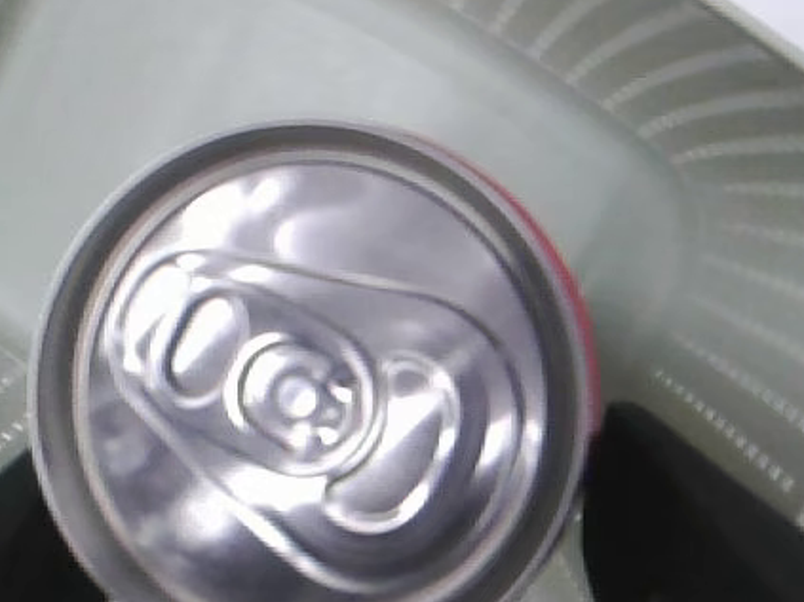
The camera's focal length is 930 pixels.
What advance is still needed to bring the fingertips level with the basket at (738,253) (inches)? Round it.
Projected onto the approach axis, the distance from the fingertips to the basket at (738,253) comes to 3 inches.
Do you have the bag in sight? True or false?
false
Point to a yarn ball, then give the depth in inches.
I don't see any yarn ball in this image.
